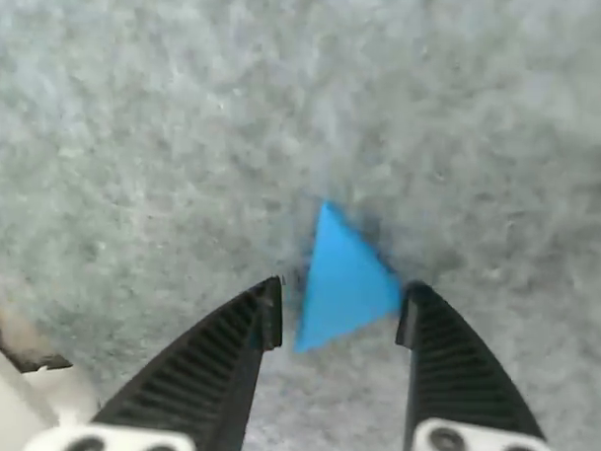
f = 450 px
The distance between the camera and the blue triangle near [341, 276] comes out to 5 in.
The spot at [468, 123] and the blue triangle near [341, 276] sit about 2 in from each other.
Between the spot at [523, 302] and the spot at [481, 60], the one more in the foreground is the spot at [481, 60].
The photo places the spot at [468, 123] at a depth of 4 in.
